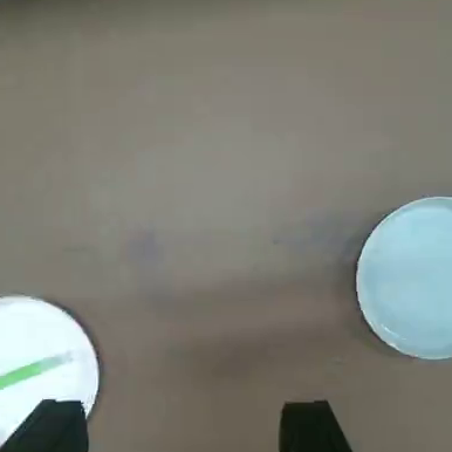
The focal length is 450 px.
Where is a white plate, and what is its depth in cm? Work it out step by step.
Position in the image: (439, 275)
Edge pixels: (439, 197), (439, 358)
Size in the image = 358 - 197 = 161 px
Real size ≈ 18.5 cm
Depth = focal length × real size / size in the image = 450 × 18.5 / 161 = 51.7 cm
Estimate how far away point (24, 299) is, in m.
0.524
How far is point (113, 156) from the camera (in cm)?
52.5
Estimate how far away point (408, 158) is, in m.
0.517
